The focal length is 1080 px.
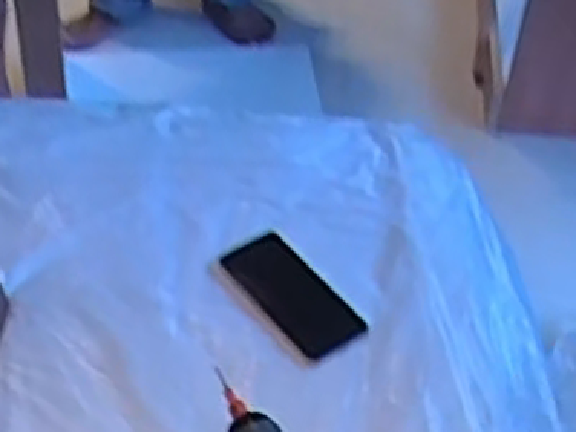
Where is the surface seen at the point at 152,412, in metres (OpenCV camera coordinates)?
(-0.125, 0.182, 0.986)

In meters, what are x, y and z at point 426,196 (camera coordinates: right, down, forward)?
(0.152, -0.021, 1.193)

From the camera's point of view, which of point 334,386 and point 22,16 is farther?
point 22,16

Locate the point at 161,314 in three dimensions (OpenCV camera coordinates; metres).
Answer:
(-0.125, 0.097, 1.056)

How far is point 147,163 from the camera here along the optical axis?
1188mm

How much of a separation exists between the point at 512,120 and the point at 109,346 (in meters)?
1.238

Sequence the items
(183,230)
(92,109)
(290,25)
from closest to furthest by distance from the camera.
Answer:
(183,230), (92,109), (290,25)

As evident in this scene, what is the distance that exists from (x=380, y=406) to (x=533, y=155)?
1132mm

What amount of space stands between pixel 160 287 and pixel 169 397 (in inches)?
4.73

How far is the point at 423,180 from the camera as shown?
120.8cm

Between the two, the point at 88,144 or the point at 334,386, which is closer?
the point at 334,386

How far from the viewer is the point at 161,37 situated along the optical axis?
2.240m

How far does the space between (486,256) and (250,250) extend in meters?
0.265

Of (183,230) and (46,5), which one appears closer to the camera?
(183,230)

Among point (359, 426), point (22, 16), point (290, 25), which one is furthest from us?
point (290, 25)

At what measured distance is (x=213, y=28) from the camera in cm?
222.3

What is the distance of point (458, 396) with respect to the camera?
3.350 feet

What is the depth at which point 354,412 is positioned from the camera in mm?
1005

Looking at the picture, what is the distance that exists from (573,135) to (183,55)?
0.794 metres

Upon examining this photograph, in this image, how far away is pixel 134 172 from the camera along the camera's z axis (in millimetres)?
1177

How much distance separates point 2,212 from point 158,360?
0.267 meters

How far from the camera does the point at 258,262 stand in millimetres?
1114

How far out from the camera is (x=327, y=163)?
122.4 centimetres
